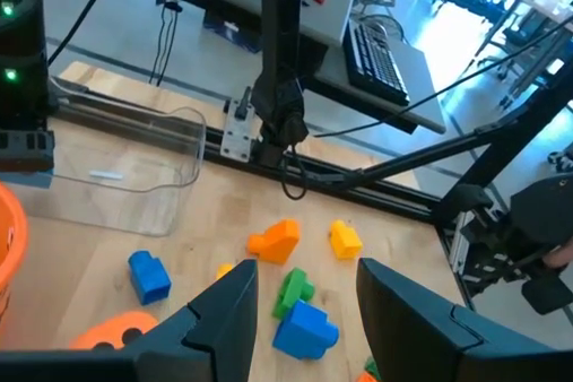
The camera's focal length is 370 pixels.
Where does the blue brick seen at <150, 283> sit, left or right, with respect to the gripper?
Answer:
left
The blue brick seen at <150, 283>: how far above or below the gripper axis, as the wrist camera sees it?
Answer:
down by 15.9 cm
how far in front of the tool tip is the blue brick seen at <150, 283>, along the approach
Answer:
25.0 cm
